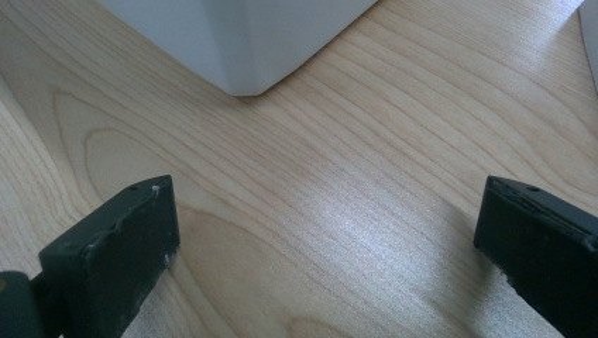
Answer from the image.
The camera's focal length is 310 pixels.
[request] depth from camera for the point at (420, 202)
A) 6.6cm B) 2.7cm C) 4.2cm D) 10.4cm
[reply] D
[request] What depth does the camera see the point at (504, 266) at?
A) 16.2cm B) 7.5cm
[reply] B
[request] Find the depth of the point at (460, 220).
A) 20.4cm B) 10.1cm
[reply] B
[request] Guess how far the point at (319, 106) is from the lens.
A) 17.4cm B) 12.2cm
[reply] B
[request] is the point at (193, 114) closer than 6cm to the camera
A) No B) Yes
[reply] A
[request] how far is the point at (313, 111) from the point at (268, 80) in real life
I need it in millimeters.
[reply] 21mm
